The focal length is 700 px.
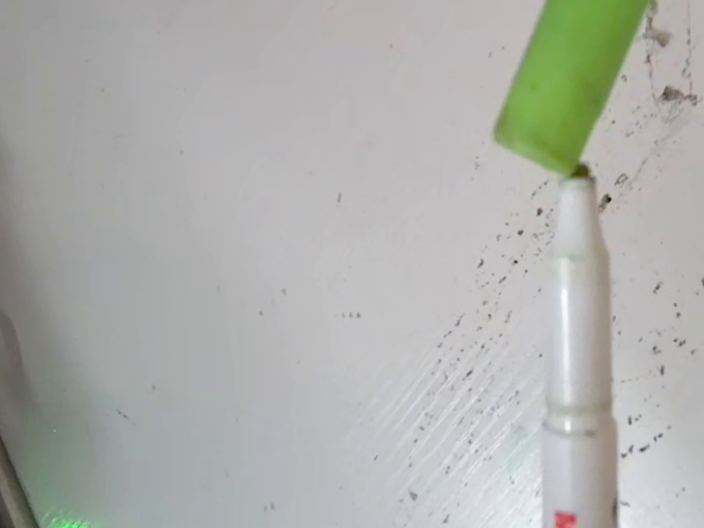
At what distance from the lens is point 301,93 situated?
0.243 m

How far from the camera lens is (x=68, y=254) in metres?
0.310

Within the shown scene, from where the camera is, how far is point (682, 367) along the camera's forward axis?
15.0cm

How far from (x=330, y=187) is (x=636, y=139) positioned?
9.9cm

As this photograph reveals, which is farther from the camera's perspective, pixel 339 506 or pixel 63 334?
pixel 63 334

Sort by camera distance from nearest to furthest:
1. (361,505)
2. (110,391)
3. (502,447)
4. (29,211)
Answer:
(502,447) → (361,505) → (110,391) → (29,211)

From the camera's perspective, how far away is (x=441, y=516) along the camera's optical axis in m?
0.188

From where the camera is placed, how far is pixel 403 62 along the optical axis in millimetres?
218

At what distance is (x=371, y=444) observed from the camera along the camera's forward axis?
0.206m

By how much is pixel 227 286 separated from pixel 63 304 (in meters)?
0.086

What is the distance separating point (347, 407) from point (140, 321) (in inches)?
3.83

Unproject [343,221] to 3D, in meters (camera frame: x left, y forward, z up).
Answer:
(0.000, 0.224, 0.012)

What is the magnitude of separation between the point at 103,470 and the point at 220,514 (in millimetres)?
58

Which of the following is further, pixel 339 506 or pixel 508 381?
pixel 339 506

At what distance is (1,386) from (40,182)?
76 mm

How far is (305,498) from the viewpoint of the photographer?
0.219 m

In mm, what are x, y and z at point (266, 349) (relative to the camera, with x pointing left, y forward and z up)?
(23, 237, -25)

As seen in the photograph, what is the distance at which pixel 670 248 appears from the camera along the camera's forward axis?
0.156 m

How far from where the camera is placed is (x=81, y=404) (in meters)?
0.294

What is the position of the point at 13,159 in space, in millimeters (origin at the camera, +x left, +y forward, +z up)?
(130, 344, 40)

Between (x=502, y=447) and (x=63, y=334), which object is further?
(x=63, y=334)

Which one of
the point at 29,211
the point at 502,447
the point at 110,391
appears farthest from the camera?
the point at 29,211

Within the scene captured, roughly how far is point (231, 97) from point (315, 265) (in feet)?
0.231
